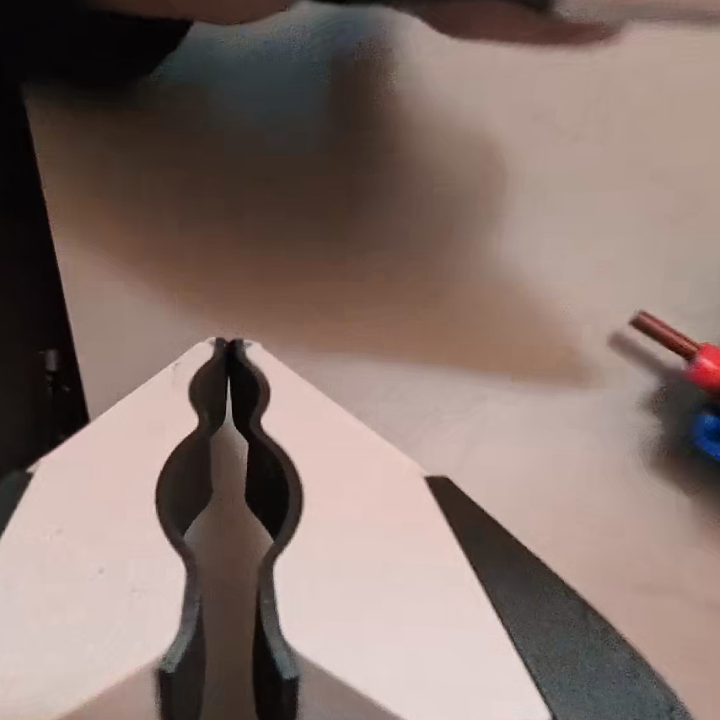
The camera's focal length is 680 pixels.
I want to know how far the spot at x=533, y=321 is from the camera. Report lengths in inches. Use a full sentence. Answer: The spot at x=533, y=321 lies at roughly 7.6 inches from the camera.
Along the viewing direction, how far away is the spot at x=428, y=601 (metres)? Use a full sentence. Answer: The range from the camera to the spot at x=428, y=601 is 0.077 metres.
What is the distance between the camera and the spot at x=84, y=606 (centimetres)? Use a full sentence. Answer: Seen from the camera, the spot at x=84, y=606 lies at a depth of 6.9 centimetres.
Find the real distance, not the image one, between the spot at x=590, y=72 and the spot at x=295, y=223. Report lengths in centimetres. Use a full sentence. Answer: The 3D distance between the spot at x=590, y=72 and the spot at x=295, y=223 comes to 9.8 centimetres.
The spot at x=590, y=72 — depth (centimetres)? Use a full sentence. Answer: The depth of the spot at x=590, y=72 is 22.2 centimetres.
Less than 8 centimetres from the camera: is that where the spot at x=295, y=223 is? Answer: No.
